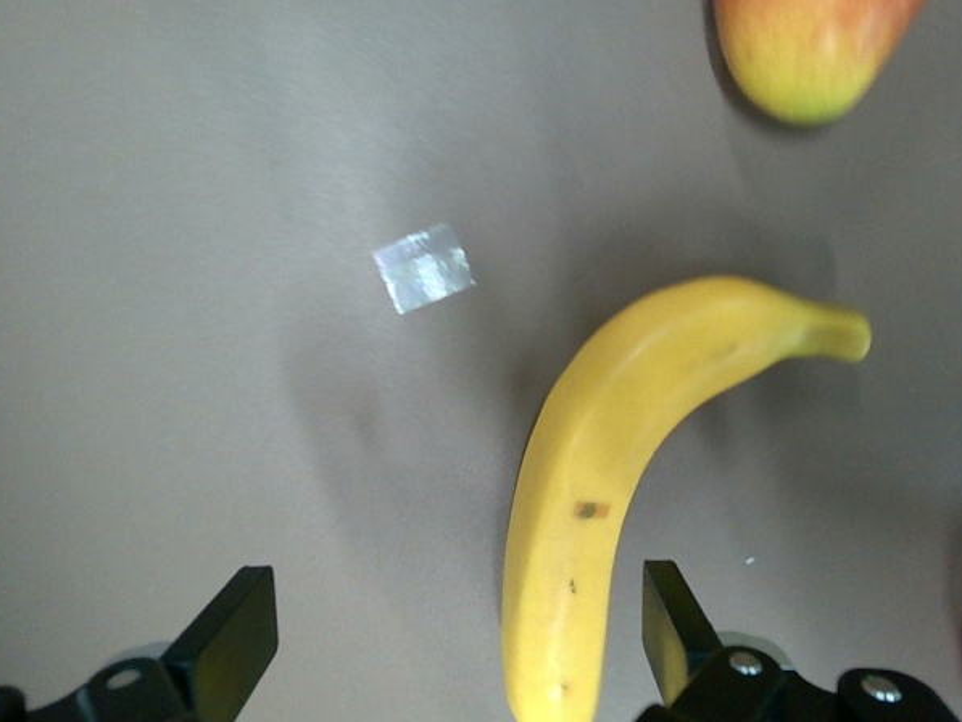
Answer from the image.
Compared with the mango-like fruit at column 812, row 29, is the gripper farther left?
Yep.

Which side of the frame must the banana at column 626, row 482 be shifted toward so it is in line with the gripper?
left

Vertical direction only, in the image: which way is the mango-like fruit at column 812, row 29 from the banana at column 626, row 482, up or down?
up

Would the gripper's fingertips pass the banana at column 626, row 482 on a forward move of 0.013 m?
Nope.

